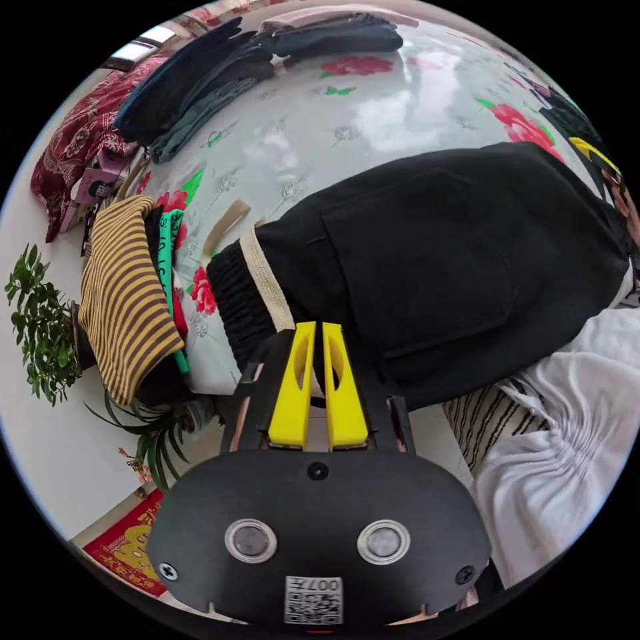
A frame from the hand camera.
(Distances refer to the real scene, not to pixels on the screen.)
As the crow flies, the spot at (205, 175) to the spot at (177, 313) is 245 mm.
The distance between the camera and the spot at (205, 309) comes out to 250 mm.
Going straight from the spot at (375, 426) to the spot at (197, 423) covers 1077 mm.
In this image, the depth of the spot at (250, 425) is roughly 62 mm.
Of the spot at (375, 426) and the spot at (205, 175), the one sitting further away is the spot at (205, 175).
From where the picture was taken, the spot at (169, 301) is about 232 mm away.
